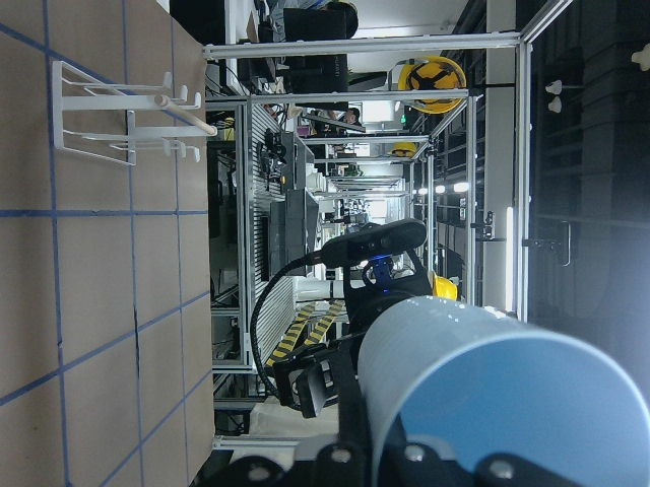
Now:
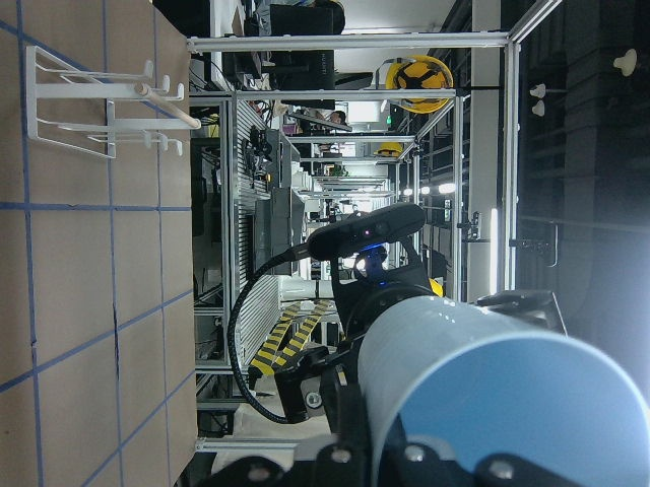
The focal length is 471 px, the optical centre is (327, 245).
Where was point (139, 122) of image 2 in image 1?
[158, 130]
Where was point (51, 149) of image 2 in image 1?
[75, 158]
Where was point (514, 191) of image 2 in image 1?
[527, 190]
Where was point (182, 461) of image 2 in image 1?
[199, 459]
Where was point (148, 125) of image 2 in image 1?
[166, 132]
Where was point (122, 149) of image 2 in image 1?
[142, 157]
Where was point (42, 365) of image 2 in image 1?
[67, 364]
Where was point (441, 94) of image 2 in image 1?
[454, 95]
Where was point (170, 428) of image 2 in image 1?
[188, 426]
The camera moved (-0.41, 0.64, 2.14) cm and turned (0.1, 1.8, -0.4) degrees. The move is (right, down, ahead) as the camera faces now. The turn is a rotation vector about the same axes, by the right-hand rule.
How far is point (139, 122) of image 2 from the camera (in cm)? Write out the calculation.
Same point in image 1: (158, 130)
Lens distortion: small
With the camera's turn undone = (158, 130) rotated by (-0.1, -1.8, 0.4) degrees = (142, 128)
Shift in y = 128 - 122 = 6 px, too small to triangulate
Depth: about 87.2 cm
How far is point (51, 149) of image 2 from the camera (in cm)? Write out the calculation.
Same point in image 1: (75, 158)
Lens distortion: small
With the camera's turn undone = (75, 158) rotated by (-0.1, -1.8, 0.4) degrees = (56, 155)
Shift in y = 155 - 149 = 6 px, too small to triangulate
Depth: about 72.1 cm
